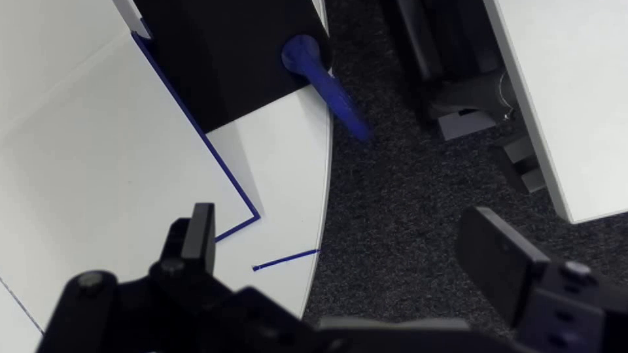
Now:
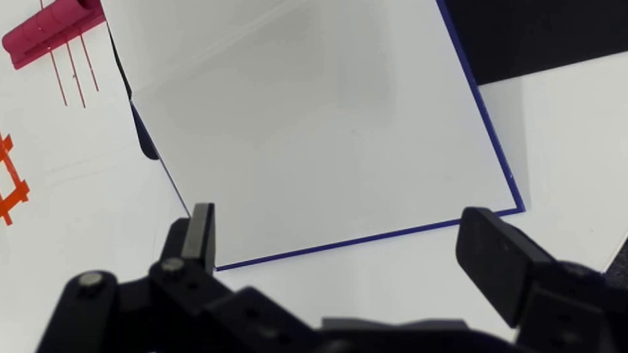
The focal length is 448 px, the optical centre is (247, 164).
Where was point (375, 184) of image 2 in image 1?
[156, 221]
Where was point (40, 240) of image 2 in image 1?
out of view
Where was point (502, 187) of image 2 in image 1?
[239, 204]
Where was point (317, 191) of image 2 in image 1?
[114, 237]
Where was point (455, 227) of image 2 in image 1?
[221, 241]
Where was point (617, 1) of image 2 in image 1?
[272, 64]
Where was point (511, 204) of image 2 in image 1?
[250, 214]
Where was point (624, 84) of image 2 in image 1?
[291, 116]
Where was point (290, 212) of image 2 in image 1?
[97, 262]
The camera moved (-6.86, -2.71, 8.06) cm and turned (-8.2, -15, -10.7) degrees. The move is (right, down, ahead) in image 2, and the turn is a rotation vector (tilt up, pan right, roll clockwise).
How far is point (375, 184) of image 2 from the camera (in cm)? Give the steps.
In image 1: (156, 221)
Lens distortion: small
Corrected for the turn = (156, 221) rotated by (8.2, 15, 10.7) degrees = (271, 150)
Shift in x = 271 − 375 = -104 px
Pixels from centre = 271 − 247 = 24 px
Depth = (focal length × move right − pixels from centre × move ahead) ÷ shift = (448 × (-6.86) − 24 × 8.06) ÷ (-104) = (-3073.28 − 193.44) ÷ (-104) = -3266.72 ÷ (-104) = 31.4 cm
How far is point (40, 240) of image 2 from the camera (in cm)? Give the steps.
In image 1: out of view, so can't triangulate
Depth by eye ≈ 61.9 cm
